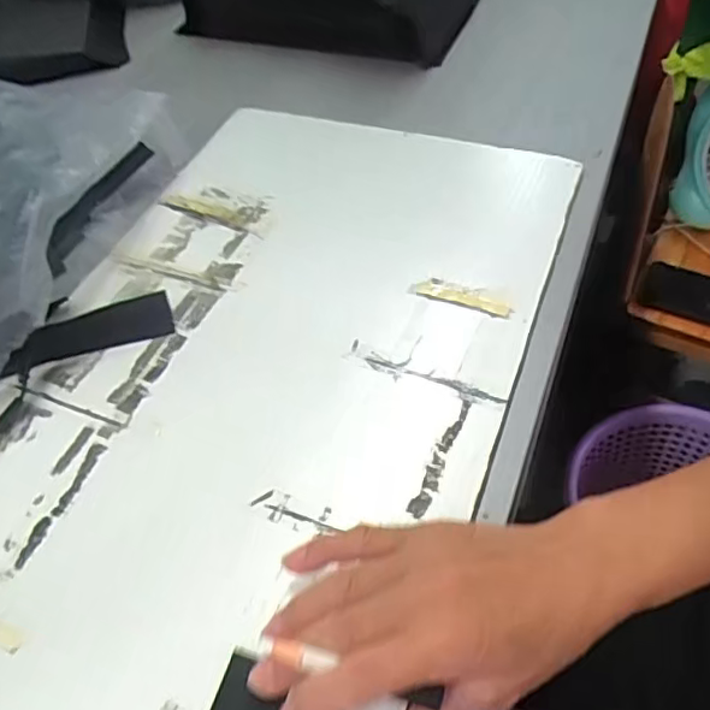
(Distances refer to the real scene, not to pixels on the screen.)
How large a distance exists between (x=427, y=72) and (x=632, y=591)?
549mm

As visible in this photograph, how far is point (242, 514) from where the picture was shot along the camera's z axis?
37.4 cm

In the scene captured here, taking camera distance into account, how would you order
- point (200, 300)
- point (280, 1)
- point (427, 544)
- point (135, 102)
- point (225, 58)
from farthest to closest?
1. point (225, 58)
2. point (280, 1)
3. point (135, 102)
4. point (200, 300)
5. point (427, 544)

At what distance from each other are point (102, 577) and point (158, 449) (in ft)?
0.254

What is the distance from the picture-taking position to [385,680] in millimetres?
279

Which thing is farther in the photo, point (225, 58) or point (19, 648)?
point (225, 58)

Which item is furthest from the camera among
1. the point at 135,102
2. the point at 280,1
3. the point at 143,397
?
the point at 280,1

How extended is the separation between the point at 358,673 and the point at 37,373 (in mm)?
291

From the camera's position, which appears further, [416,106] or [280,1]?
[416,106]

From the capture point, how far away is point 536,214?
59.0 centimetres

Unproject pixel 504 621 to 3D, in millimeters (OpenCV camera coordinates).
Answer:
(63, 113, 291)

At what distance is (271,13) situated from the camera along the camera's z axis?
67.6cm

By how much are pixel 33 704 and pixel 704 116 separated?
0.899 metres

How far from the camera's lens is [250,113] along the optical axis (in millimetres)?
593

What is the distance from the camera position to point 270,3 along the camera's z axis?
2.184ft

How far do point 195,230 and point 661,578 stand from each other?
1.289 feet

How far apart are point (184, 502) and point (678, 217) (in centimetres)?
81.7

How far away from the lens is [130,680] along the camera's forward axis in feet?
1.072

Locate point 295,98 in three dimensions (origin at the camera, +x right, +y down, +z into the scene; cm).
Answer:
(-6.7, -28.8, 77.1)

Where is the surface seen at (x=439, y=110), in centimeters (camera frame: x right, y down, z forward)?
(10.3, -29.8, 83.6)

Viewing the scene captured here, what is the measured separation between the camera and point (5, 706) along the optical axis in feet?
1.066

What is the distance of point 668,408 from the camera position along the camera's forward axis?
913 mm
